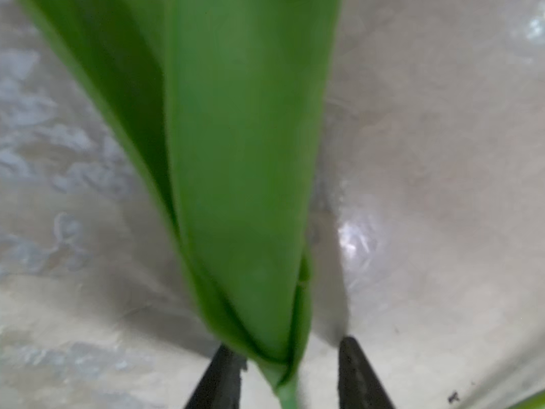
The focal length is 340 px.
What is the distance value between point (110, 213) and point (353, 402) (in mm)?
68

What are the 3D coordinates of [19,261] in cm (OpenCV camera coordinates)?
(-5.5, 1.1, 7.9)

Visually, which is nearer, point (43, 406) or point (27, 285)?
point (27, 285)

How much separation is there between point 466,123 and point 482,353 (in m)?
0.078

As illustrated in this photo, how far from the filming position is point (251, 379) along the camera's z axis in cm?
10.6

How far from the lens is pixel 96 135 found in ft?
0.210

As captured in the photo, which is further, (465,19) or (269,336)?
(269,336)

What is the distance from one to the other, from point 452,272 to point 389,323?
0.022 metres

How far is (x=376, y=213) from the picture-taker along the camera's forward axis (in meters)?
0.078

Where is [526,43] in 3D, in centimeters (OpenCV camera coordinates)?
(4.7, -2.8, 5.8)

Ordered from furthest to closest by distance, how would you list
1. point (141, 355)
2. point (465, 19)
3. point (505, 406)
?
point (505, 406) → point (141, 355) → point (465, 19)

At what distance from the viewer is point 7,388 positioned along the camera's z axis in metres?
0.102

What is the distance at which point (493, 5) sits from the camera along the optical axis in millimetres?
54

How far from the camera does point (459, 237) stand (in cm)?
8.3

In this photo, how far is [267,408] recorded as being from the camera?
11.5 centimetres

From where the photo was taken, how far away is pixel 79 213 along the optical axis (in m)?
0.073

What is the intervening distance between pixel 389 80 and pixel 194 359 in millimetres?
85
